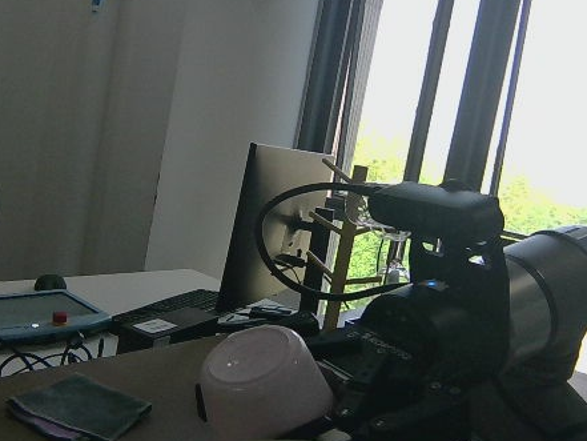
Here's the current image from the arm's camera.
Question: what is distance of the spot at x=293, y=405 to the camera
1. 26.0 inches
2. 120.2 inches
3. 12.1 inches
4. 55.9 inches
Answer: 3.

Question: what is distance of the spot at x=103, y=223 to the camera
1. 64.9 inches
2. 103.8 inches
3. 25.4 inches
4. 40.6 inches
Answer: 2.

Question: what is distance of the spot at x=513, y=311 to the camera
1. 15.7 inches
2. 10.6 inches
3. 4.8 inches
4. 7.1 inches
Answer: 1.

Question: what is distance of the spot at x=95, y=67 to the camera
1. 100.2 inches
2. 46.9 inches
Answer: 1.

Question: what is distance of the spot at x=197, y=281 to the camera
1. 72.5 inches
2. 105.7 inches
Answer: 1.

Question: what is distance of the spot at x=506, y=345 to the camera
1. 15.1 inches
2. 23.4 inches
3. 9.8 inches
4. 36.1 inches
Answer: 1.

